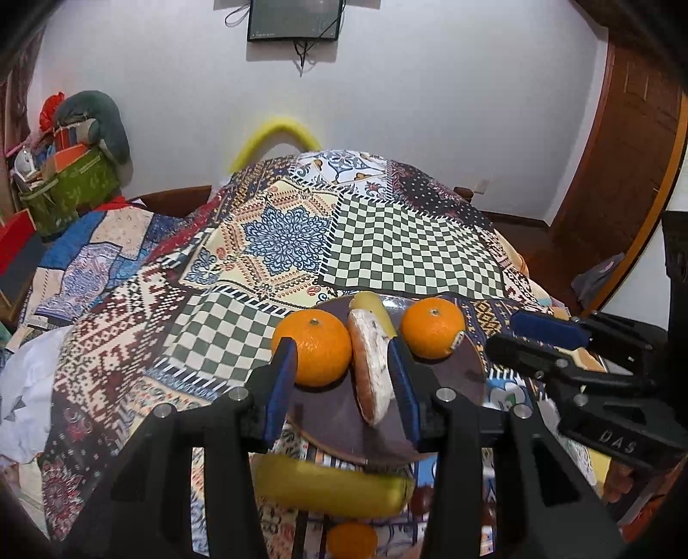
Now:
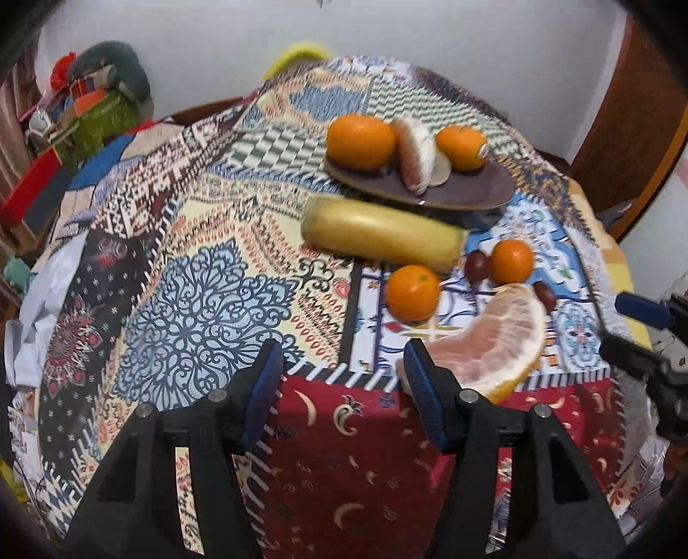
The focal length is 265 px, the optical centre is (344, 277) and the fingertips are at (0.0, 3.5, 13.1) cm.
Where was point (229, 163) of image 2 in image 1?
[171, 366]
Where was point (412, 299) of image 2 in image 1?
[349, 553]
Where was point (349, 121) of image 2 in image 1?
[300, 325]
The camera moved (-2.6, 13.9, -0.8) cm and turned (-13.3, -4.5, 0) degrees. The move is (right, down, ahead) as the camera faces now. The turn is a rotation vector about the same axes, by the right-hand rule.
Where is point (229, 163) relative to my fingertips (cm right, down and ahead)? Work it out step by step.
Match in image 1: (171, 366)
Lens distortion: too large to triangulate
Depth ≈ 21.9 cm
Right of the camera ≈ -11.0 cm
Down from the camera ≈ -10.9 cm
Offset = (right, down, depth) - fingertips = (-11.0, -10.9, 21.9) - (0.0, 3.5, 13.1) = (-11.0, -14.4, 8.8) cm
Between the fingers? no
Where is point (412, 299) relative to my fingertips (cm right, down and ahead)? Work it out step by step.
Match in image 1: (349, 553)
Lens distortion: too large to triangulate
Depth ≈ 14.3 cm
Right of the camera = (x - centre x) * depth / focal length = (412 - 344) * 14.3 / 265 = 3.7 cm
Down from the camera = (y - centre y) * depth / focal length = (299 - 277) * 14.3 / 265 = 1.2 cm
Offset = (right, down, depth) - fingertips = (3.7, 1.2, 14.3) - (0.0, 3.5, 13.1) = (3.7, -2.3, 1.2) cm
Between the fingers? no
